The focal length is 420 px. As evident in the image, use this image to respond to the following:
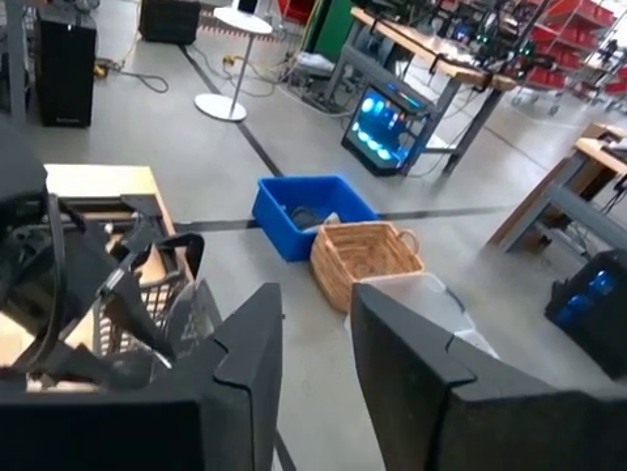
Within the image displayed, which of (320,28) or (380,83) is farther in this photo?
(320,28)

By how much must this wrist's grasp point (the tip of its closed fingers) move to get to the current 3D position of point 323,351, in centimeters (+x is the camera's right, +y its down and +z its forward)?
(3.5, 44.3, 159.7)

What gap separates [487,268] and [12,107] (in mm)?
2594

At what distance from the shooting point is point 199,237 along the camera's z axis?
2.204ft

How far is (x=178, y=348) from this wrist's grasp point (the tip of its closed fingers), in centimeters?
32.0

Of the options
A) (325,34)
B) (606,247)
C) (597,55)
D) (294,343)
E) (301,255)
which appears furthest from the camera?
(597,55)

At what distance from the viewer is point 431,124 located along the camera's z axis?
304.8 cm

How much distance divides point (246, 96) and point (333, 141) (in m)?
0.83

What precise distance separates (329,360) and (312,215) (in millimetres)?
870

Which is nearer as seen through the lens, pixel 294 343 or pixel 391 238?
pixel 294 343

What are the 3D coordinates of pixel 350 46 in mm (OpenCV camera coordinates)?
(300, -1552, 3506)

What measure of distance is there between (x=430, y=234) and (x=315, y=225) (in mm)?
893

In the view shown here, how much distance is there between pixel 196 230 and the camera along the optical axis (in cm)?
197.8

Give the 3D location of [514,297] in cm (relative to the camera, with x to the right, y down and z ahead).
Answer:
(113.4, 35.2, 251.6)

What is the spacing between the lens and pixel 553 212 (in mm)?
2769

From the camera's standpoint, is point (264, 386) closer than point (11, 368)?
Yes

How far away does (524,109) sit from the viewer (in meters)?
5.97

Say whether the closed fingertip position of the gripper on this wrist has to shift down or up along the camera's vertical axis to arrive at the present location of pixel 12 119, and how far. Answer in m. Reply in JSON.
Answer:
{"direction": "up", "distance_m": 0.490}

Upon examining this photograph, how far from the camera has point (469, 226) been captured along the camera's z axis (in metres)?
3.01

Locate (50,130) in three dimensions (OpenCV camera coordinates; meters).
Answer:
(-1.420, -0.569, 2.158)

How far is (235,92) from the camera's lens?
3204mm

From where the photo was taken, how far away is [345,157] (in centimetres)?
318.0

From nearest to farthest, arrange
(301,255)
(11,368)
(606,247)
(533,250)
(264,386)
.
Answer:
1. (264,386)
2. (11,368)
3. (301,255)
4. (606,247)
5. (533,250)

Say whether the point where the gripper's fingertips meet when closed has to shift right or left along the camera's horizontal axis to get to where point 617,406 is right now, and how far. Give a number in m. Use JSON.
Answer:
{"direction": "right", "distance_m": 0.023}

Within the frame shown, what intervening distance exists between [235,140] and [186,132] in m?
0.33

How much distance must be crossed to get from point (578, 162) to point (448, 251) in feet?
2.81

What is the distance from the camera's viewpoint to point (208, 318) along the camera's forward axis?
398 mm
